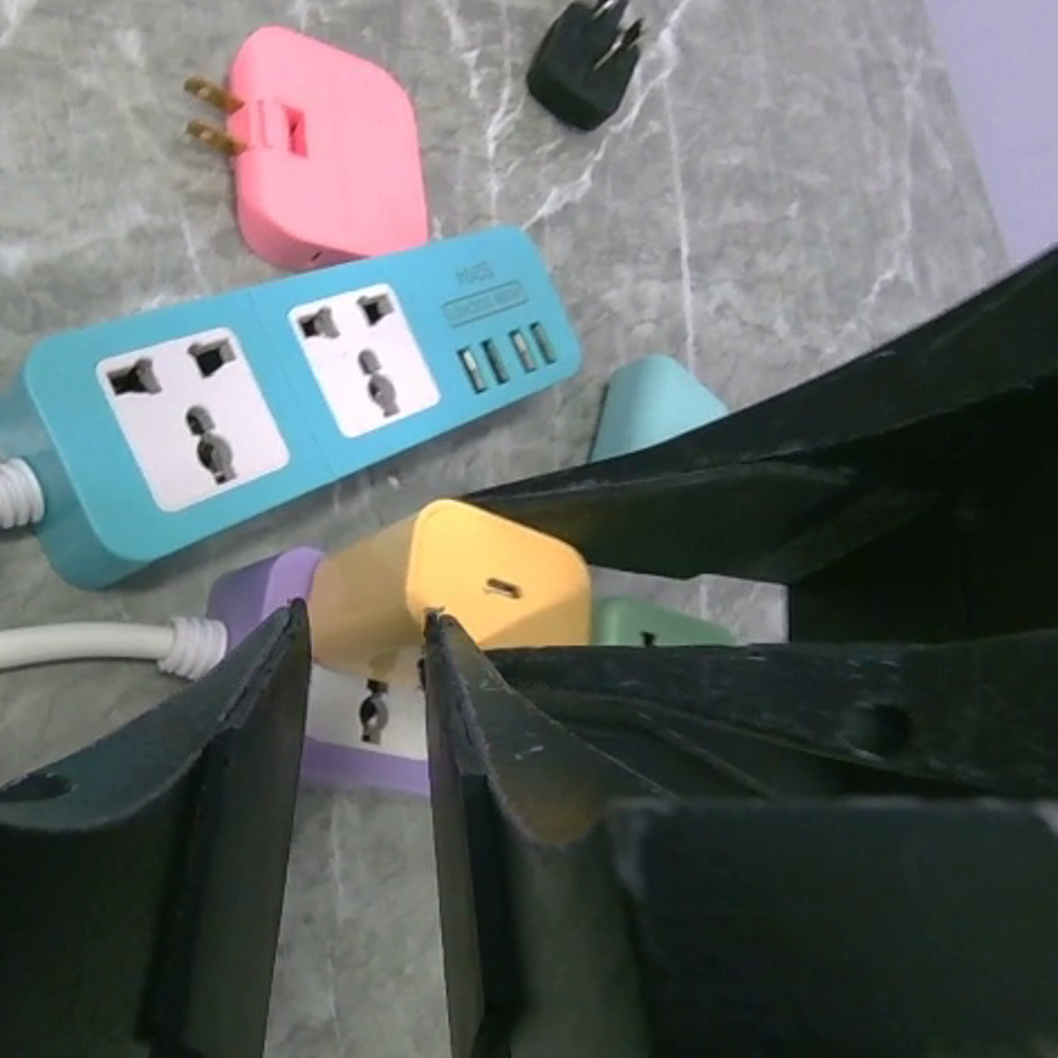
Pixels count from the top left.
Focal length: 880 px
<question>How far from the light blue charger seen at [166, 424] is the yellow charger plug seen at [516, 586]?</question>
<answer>approx. 78 millimetres</answer>
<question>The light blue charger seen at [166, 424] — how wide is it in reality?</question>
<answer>approx. 47 millimetres</answer>
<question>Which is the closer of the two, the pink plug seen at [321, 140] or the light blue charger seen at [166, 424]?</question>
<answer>the light blue charger</answer>
